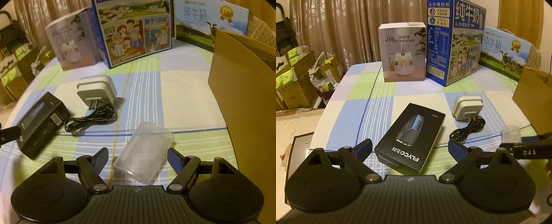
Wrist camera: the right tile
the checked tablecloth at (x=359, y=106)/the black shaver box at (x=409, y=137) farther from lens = checked tablecloth
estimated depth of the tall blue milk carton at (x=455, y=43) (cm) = 31.1
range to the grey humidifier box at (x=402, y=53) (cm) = 35.5
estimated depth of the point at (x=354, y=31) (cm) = 112.9
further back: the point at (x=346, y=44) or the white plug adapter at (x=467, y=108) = point at (x=346, y=44)
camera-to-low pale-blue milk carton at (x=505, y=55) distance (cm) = 42.6
